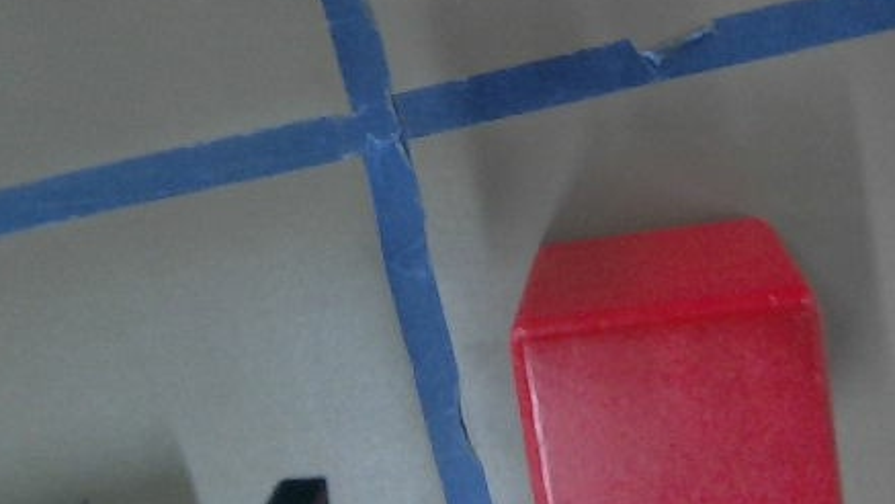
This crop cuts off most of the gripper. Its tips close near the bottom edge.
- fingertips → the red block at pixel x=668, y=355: 3 cm
